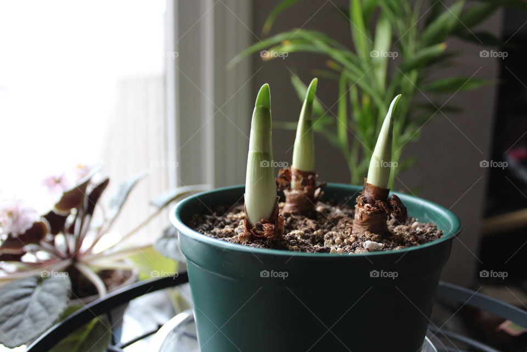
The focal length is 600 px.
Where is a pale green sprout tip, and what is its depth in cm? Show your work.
Pixel: (260, 163)
Endpoints: (258, 221), (263, 84)
Size in the image = √((263 - 258)² + (221 - 84)²) = 137 px
Actual size ≈ 7.4 cm
Depth = focal length × actual size / size in the image = 600 × 7.4 / 137 = 32.4 cm
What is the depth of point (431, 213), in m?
0.39
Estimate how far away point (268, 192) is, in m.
0.33
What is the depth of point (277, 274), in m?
0.31
